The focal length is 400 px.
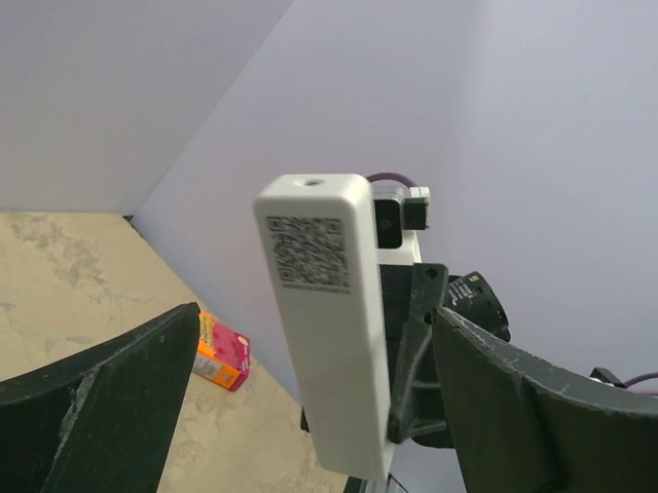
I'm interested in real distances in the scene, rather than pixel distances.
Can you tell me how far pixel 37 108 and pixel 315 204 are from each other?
605mm

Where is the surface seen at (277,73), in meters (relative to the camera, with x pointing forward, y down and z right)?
(0.799, -0.353, -0.117)

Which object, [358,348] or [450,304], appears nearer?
[358,348]

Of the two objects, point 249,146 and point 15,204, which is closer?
point 15,204

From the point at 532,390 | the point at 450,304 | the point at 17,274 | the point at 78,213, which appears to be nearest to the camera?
the point at 532,390

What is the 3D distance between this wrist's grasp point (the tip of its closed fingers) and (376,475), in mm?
94

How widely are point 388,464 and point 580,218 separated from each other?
64.4cm

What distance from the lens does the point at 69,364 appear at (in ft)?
0.29

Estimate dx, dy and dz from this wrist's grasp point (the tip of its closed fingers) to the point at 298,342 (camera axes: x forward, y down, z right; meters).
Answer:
(0.007, 0.012, -0.006)

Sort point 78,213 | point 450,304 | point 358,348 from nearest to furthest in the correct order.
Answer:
point 358,348 < point 450,304 < point 78,213

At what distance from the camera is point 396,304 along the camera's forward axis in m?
0.27

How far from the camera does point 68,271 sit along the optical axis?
24.28 inches

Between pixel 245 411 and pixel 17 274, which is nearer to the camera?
pixel 17 274

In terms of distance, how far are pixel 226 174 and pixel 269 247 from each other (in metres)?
0.75

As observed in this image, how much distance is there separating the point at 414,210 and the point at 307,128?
55.4 centimetres

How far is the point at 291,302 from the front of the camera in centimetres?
14.6

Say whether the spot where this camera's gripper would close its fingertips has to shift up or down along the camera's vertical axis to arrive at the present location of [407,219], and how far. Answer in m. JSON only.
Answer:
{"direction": "up", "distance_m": 0.046}

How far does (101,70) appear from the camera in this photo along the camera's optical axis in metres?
0.57

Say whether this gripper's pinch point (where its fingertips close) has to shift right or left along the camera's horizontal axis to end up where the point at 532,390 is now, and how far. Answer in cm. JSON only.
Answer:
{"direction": "right", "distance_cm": 4.6}

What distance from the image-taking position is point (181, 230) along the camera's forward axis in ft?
2.87

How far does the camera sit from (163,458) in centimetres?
11.8

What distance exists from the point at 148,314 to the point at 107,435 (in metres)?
0.65

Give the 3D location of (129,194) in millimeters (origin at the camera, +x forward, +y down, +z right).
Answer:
(832, -115, -432)

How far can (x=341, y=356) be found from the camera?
153 millimetres

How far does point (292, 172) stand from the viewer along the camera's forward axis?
31.61 inches

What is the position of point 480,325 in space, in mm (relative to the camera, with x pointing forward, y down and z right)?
(322, 61, 117)

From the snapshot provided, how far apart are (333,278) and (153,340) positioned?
0.06m
